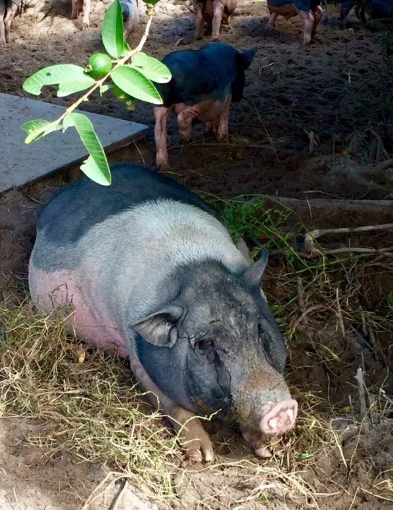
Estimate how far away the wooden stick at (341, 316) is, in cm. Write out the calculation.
Edges: (336, 288), (344, 338)
Physical size ~ 25.6 cm
Apparent size = sqrt((344 - 336)**2 + (338 - 288)**2) = 51 px
Focal length ~ 720 px
Distance = focal length * physical size / apparent size = 720 * 25.6 / 51 = 361.4 cm
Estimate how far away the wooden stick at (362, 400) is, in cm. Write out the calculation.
Edges: (358, 368), (367, 433)
Physical size ~ 27.3 cm
Apparent size = sqrt((367 - 358)**2 + (433 - 368)**2) = 66 px
Distance = focal length * physical size / apparent size = 720 * 27.3 / 66 = 297.8 cm
